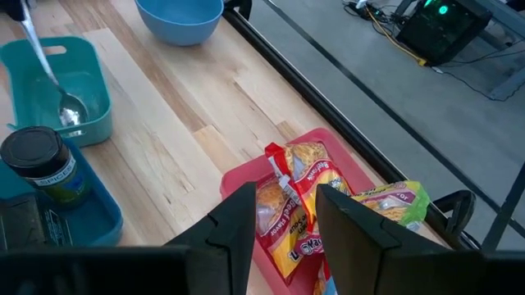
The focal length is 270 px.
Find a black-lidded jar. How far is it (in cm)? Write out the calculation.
Pixel: (35, 154)
Endpoints: (32, 185), (63, 144)
Apparent size = sqrt((63 - 32)^2 + (185 - 144)^2) = 51 px
Real size ≈ 4.8 cm
Distance = focal length * real size / apparent size = 270 * 4.8 / 51 = 25.4 cm
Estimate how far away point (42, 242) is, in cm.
21.8
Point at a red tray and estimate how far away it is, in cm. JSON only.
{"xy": [254, 170], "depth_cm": 33.8}
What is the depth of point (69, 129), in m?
0.297
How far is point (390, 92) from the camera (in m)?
2.102
